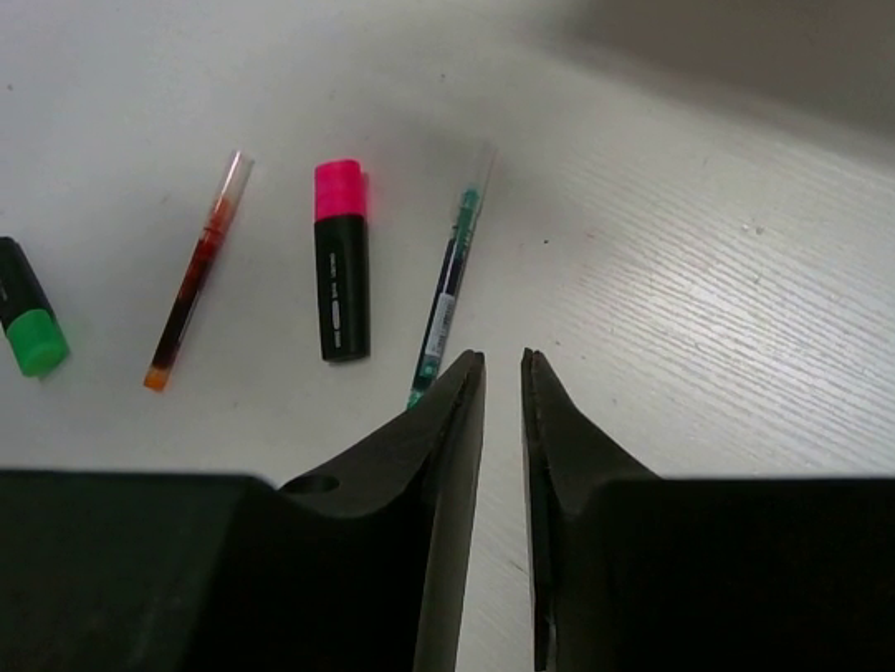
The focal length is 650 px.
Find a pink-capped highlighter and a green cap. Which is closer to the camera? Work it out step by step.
Pink-capped highlighter: pixel (343, 302), depth ≈ 32.0 cm
Green cap: pixel (38, 343), depth ≈ 37.1 cm
Compare the depths: 32.0 < 37.1
Closer: pink-capped highlighter
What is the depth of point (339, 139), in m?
0.364
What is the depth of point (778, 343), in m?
0.267
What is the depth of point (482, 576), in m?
0.277
